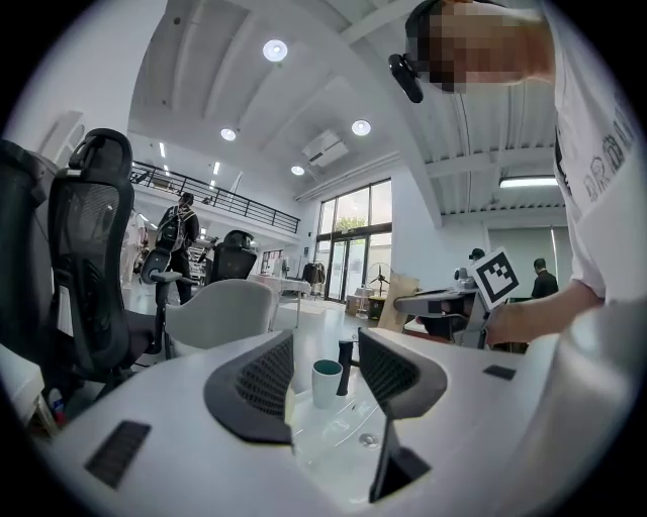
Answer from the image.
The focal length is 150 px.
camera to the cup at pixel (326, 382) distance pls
30.7 centimeters.
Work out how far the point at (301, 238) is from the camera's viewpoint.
649.7 centimeters.
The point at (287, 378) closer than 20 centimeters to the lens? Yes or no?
Yes.
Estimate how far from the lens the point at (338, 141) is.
410.7 centimeters.
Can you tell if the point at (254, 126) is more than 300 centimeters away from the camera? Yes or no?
Yes.
